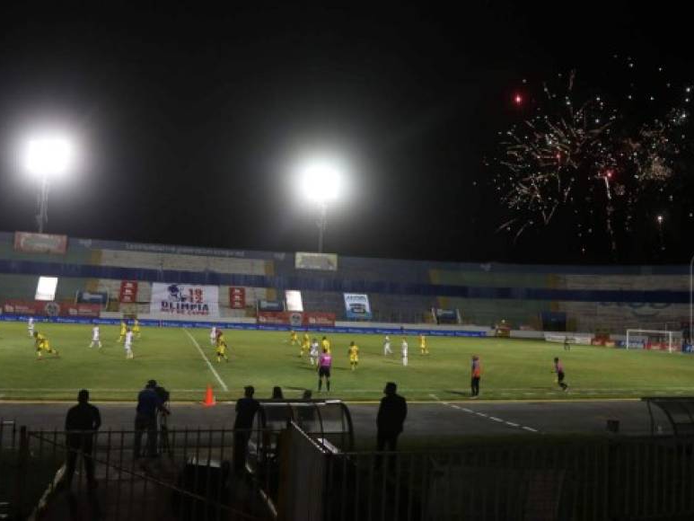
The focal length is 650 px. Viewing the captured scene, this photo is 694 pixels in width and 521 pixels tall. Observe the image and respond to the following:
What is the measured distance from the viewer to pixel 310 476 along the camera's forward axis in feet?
23.7

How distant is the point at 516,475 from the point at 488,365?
3371 cm

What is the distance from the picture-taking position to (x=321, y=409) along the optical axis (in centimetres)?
1205

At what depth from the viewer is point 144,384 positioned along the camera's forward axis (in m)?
26.3

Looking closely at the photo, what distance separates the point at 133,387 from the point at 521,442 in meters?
15.6

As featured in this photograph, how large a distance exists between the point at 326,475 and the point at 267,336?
5242 cm

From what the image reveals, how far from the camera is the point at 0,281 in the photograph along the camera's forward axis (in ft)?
241

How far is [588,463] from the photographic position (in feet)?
29.3

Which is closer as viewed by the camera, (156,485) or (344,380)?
(156,485)

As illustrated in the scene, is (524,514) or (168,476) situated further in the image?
(168,476)

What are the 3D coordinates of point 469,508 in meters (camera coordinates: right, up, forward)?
(1.48, -3.00, 7.77)

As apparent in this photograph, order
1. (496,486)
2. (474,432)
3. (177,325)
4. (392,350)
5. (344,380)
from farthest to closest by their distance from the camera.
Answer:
(177,325), (392,350), (344,380), (474,432), (496,486)

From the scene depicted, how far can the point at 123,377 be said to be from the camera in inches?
1100

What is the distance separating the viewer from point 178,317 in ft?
236

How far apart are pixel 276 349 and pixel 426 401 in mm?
21135

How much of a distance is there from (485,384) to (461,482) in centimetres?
2406

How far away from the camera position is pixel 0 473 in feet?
34.1

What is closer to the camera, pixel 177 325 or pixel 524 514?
pixel 524 514

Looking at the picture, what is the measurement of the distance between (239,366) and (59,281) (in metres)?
50.0

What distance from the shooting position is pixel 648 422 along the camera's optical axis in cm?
2170

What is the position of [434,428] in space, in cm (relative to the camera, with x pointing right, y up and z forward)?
(259, -498, 1917)

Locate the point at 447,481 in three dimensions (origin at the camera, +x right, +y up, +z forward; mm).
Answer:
(1191, -2610, 7631)

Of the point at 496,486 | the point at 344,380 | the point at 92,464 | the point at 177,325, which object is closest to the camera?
the point at 496,486
